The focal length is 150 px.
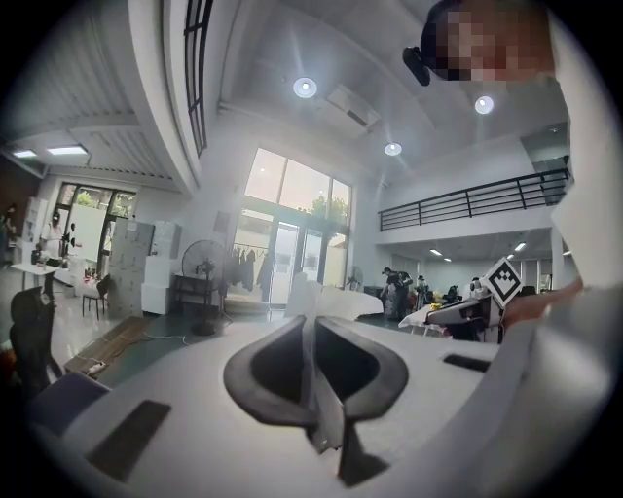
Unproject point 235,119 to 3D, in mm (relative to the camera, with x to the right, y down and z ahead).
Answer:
(-1894, -3264, 2809)

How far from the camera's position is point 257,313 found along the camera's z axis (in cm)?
303.0

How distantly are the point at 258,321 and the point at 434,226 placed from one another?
5161mm

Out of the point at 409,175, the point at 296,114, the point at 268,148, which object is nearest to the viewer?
the point at 296,114

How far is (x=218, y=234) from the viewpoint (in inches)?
107.40

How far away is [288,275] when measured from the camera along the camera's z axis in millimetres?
3763

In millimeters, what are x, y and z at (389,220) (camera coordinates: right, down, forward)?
(2929, -944, 4893)

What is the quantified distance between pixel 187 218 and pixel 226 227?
821 mm

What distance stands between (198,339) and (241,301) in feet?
4.660

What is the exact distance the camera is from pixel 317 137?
142.00 inches

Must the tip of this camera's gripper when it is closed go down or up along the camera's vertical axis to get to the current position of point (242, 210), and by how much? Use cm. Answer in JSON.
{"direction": "up", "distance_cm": 89.2}

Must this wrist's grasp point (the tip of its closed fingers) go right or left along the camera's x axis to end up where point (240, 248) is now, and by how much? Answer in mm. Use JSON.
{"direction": "left", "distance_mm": 1449}

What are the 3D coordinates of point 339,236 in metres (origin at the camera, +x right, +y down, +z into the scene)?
(0.962, -0.301, 4.619)

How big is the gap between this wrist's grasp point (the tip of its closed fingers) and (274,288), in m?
3.699

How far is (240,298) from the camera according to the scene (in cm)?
302.1

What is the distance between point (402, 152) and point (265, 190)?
4463mm

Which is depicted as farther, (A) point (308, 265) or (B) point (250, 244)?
(A) point (308, 265)

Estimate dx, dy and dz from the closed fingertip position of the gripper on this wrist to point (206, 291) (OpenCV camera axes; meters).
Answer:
(-1.576, 0.641, 1.825)

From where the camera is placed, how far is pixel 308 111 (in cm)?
295.6

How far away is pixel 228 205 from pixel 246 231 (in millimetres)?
730

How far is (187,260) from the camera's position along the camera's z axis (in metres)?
1.750

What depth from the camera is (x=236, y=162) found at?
9.668 ft

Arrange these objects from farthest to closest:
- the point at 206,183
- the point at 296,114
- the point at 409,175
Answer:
the point at 409,175
the point at 296,114
the point at 206,183

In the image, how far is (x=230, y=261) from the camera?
2768 millimetres

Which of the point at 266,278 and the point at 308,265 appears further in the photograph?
the point at 308,265

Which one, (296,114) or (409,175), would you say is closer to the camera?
(296,114)

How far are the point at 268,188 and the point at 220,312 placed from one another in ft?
10.144
